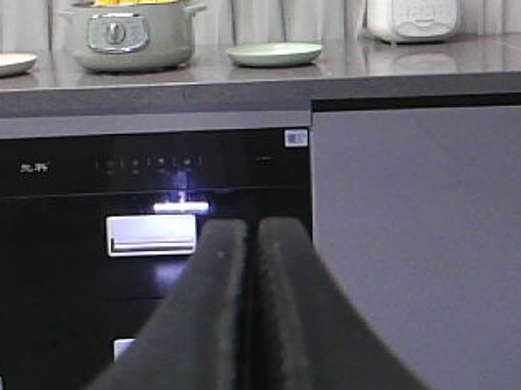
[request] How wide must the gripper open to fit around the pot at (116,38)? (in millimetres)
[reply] About 126 millimetres, judging by the image.
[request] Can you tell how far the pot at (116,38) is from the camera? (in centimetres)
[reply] That's 155.0 centimetres.
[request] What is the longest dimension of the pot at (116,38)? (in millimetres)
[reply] About 237 millimetres.
